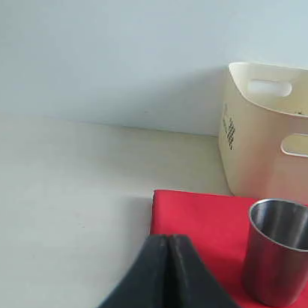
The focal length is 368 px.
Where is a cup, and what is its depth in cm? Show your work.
Location: (283, 252)
Edge pixels: (283, 306), (294, 202)
Size in the image = √((294 - 283)² + (306 - 202)²) = 105 px
True size ≈ 9.7 cm
Distance = focal length × true size / size in the image = 368 × 9.7 / 105 = 34.0 cm
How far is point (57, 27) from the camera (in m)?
0.610
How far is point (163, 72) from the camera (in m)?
0.644
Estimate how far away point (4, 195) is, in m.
0.476
